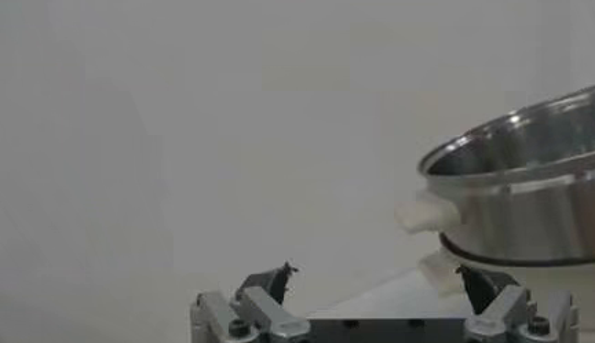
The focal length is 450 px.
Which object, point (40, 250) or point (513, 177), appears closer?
point (513, 177)

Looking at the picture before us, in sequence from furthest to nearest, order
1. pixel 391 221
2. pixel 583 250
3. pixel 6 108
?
1. pixel 391 221
2. pixel 6 108
3. pixel 583 250

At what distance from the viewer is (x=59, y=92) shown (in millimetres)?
642

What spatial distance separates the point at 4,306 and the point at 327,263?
452 mm

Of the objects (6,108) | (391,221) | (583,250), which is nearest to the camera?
(583,250)

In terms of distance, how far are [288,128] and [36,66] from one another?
34.0cm

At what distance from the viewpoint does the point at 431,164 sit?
41.9 centimetres

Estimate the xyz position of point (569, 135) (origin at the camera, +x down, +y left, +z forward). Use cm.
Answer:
(-4.0, -30.1, 46.8)

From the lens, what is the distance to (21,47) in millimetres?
628

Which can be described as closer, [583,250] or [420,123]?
[583,250]

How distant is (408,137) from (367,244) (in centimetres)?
18.6

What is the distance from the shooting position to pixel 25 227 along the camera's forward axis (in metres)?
0.660

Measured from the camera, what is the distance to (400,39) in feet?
2.273

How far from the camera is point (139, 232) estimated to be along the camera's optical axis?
681 millimetres

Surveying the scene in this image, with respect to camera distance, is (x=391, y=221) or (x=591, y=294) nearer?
(x=591, y=294)

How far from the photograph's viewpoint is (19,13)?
0.622m

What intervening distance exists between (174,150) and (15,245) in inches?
9.60

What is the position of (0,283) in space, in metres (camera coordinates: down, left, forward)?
(0.152, 0.401, 0.665)

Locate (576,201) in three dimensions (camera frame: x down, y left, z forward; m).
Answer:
(0.018, -0.165, 0.250)

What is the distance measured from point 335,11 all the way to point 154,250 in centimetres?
43.9

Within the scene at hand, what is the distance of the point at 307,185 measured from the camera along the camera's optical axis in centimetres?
70.4

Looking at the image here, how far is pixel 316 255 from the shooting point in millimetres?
721

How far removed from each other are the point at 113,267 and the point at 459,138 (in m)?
0.514
